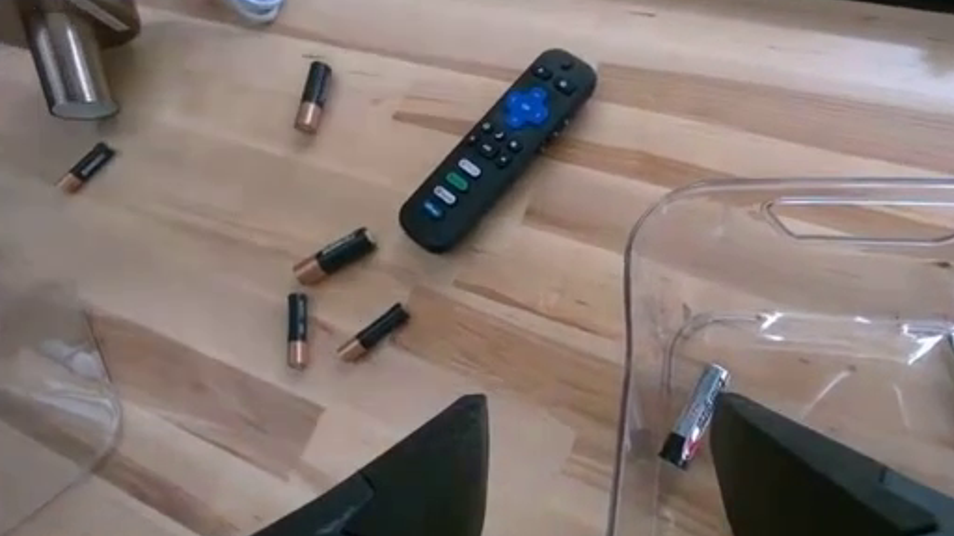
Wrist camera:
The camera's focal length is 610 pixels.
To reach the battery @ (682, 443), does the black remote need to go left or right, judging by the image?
Right.
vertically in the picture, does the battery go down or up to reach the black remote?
Up.
